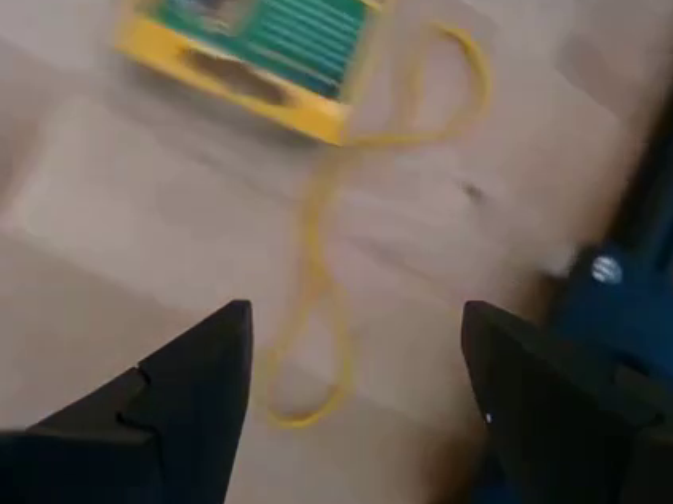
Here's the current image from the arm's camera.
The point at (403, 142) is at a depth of 0.178 meters.
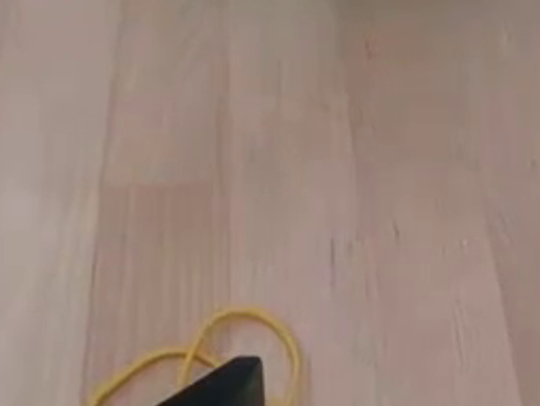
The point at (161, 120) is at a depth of 0.285 meters.
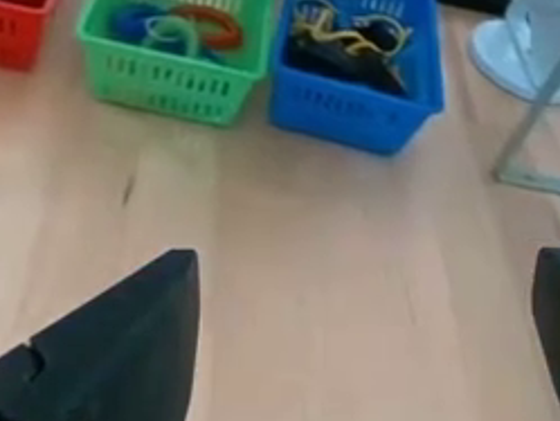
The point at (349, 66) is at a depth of 0.500 meters.
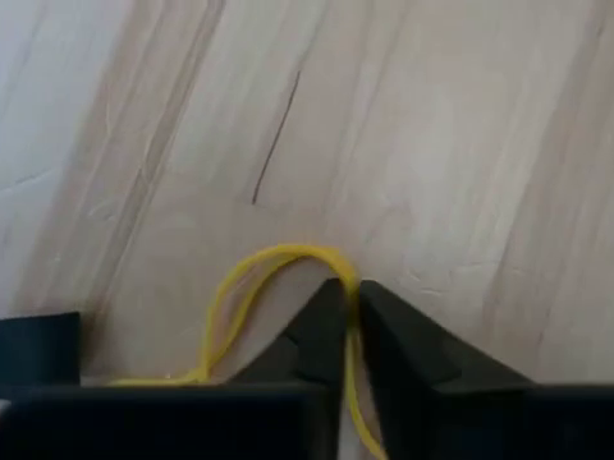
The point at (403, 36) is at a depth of 0.100 meters.
